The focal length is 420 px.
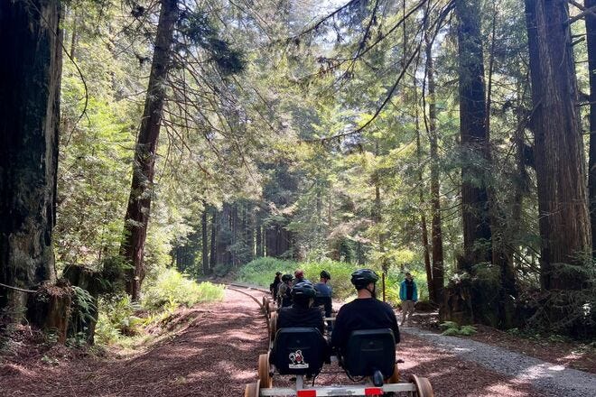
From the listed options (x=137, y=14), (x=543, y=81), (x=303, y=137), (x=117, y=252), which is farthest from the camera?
(x=303, y=137)

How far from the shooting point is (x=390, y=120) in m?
14.6

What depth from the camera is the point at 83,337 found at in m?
8.83

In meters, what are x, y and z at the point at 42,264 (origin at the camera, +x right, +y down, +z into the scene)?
(-4.92, 1.28, 8.14)

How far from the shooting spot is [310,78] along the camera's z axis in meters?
11.8

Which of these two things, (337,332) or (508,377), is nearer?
(337,332)

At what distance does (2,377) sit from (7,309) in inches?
61.1

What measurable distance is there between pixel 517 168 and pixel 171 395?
38.5ft

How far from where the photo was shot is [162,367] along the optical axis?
23.7ft

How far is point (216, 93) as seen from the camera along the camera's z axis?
12.2m

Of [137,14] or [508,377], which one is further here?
[137,14]

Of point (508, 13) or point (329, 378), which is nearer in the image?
point (329, 378)

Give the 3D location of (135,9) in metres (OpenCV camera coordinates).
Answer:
(-3.46, -4.01, 8.95)

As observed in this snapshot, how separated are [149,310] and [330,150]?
358 inches

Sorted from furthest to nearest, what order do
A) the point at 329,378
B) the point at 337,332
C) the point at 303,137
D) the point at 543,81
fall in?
the point at 303,137
the point at 543,81
the point at 329,378
the point at 337,332

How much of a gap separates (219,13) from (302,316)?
40.7 ft

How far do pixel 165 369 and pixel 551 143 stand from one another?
34.8 feet

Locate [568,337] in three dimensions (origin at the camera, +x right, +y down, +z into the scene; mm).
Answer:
(6455, 3330, 10070)

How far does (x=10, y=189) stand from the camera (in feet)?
25.7

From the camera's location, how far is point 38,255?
318 inches

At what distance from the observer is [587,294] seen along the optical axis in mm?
9844

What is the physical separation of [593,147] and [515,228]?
14.6 ft

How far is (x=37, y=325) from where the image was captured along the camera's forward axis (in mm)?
7809
